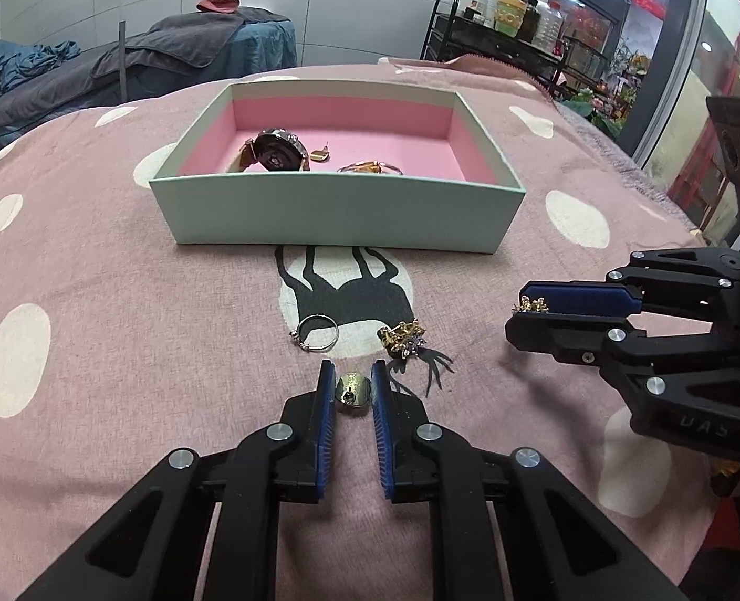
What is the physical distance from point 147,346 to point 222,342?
38mm

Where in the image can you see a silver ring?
[318, 331]

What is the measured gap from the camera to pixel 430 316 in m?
0.159

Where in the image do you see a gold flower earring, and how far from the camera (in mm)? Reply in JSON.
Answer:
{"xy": [401, 339], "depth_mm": 144}

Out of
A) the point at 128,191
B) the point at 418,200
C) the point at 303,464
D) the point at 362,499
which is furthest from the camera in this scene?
the point at 128,191

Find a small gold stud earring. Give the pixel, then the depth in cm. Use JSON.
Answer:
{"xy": [352, 394], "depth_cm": 12.6}

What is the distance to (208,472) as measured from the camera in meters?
0.067

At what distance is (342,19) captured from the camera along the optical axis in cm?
91.8

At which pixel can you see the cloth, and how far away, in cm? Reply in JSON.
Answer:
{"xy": [89, 273], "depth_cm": 13.5}

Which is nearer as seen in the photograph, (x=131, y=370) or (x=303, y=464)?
(x=303, y=464)

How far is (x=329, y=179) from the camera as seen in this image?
14.1 centimetres

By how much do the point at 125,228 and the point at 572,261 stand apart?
0.988 feet

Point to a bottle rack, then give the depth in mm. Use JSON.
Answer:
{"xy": [501, 40], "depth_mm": 596}

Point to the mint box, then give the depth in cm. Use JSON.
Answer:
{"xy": [336, 209], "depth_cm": 15.7}

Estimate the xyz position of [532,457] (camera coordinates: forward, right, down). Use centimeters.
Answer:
(6.8, 4.2, 4.0)

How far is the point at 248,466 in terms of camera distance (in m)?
0.066

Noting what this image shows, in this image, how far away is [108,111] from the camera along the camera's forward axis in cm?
25.5

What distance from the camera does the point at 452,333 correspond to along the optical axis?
15.4 cm

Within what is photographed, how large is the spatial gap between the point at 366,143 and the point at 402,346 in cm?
18.6

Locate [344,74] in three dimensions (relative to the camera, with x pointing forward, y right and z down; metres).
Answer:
(0.350, -0.030, -0.299)

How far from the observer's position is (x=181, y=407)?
111 mm

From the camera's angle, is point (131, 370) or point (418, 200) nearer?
point (131, 370)
